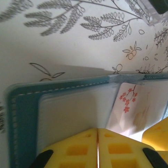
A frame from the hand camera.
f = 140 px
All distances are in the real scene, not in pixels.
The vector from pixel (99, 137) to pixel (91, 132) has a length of 0.8cm.
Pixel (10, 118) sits 6.8cm from the camera.
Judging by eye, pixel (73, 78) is 8.0cm from the camera.
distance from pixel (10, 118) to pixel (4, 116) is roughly 0.3cm
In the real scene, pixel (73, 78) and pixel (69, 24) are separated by 2.9cm, point to point.
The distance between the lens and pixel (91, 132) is 8.2cm.
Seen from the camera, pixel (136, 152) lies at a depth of 5.8cm.
